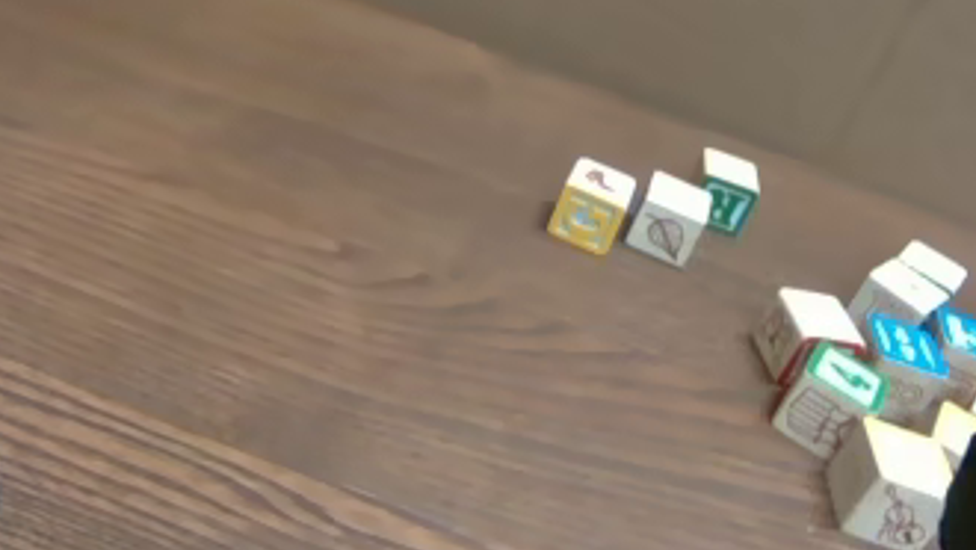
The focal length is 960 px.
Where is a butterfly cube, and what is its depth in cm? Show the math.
Location: (669, 220)
Edges: (655, 254), (685, 184)
Span in pixels = √((685 − 655)² + (254 − 184)²) = 76 px
Physical span ≈ 3.7 cm
Distance = focal length × physical span ÷ span in pixels = 960 × 3.7 ÷ 76 = 46.7 cm
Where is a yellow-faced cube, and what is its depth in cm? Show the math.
Location: (595, 199)
Edges: (577, 243), (608, 170)
Span in pixels = √((608 − 577)² + (243 − 170)²) = 79 px
Physical span ≈ 3.8 cm
Distance = focal length × physical span ÷ span in pixels = 960 × 3.8 ÷ 79 = 46.2 cm
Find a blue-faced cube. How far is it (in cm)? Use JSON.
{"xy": [906, 353], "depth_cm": 40.1}
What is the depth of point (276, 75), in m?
0.521
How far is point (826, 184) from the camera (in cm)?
59.8
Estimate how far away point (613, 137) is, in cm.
57.2
